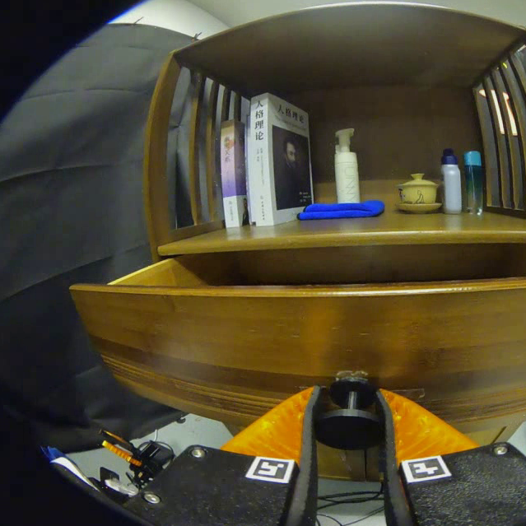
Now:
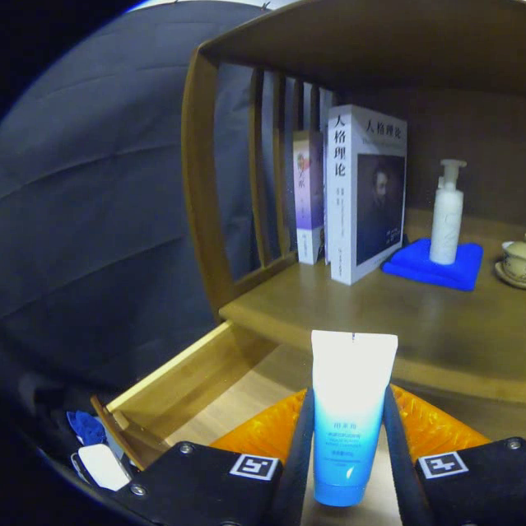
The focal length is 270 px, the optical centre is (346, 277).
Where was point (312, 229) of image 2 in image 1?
[236, 196]
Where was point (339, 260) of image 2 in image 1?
[262, 205]
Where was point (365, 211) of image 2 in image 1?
[280, 170]
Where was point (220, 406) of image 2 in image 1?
hidden
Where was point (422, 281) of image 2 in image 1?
[335, 217]
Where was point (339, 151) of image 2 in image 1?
[259, 124]
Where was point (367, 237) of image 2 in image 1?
[283, 191]
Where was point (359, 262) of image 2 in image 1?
[279, 208]
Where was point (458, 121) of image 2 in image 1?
[347, 111]
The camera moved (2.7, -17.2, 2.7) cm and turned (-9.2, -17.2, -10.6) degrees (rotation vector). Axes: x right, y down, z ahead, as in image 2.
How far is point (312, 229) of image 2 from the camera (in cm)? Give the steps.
In image 1: (236, 196)
Lens distortion: too large to triangulate
Depth ~ 39.7 cm
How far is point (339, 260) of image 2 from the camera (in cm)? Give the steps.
In image 1: (262, 205)
Lens distortion: too large to triangulate
Depth ~ 35.7 cm
